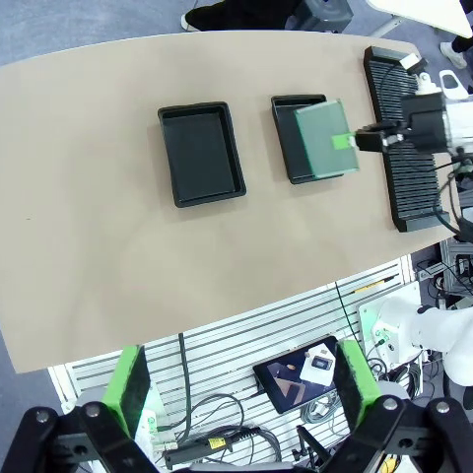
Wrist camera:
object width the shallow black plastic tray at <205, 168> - 12.9 centimeters.
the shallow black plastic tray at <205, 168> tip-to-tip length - 18.9 centimeters.
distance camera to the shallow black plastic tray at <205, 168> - 67.1 centimeters.
